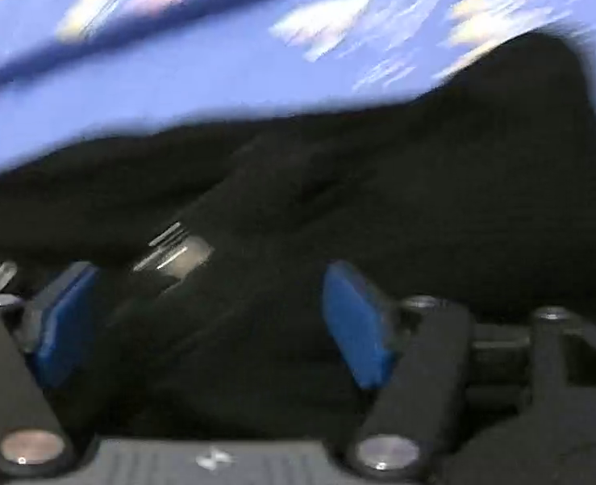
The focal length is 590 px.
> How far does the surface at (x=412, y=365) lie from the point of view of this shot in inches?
around 3.1 in
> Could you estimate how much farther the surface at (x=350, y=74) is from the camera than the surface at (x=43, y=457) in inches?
around 14.0 in
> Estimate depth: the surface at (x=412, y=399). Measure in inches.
around 2.8 in
